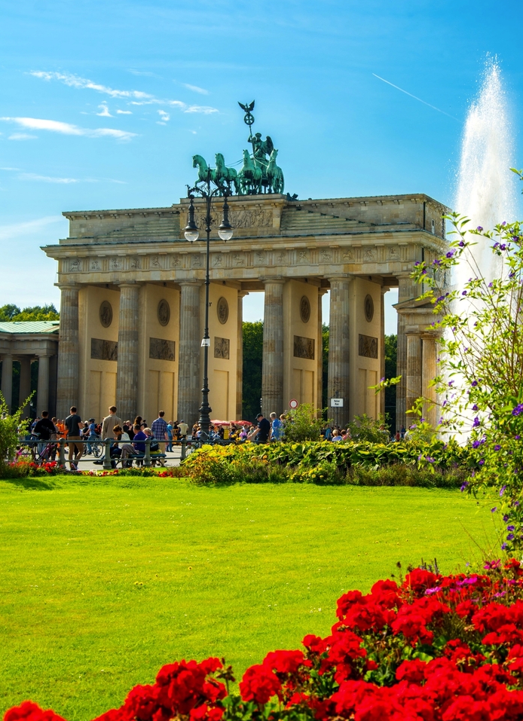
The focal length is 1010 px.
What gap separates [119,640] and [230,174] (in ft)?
219

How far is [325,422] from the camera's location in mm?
40151

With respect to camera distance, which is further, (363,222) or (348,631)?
(363,222)

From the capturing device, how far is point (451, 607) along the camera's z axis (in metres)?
8.70

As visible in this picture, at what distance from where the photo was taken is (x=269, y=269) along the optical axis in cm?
7244

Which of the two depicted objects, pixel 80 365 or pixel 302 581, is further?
pixel 80 365

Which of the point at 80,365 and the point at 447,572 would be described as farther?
the point at 80,365

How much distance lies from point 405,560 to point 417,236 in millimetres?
54827

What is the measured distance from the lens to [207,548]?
16188 millimetres

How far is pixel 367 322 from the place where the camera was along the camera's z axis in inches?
2908

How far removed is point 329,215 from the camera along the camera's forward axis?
7137 cm

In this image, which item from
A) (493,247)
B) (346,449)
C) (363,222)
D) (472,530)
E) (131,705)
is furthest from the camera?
(363,222)

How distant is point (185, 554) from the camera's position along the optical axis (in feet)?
51.0

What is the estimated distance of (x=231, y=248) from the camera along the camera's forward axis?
73.3 meters

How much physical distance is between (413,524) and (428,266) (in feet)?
27.2

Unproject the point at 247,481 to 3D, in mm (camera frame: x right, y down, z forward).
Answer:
(-398, 3440, 28875)

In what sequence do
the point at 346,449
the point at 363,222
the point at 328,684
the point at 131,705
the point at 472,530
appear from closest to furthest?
the point at 131,705
the point at 328,684
the point at 472,530
the point at 346,449
the point at 363,222

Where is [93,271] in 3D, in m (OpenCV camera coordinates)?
(-12.88, -6.83, 77.78)

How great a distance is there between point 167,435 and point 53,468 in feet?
78.5

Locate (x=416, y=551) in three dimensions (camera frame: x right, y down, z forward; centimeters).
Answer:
(238, 294, 1552)

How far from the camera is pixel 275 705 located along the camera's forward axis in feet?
21.2

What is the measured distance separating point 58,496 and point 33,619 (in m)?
13.8

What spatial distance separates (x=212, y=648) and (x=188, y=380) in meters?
64.2
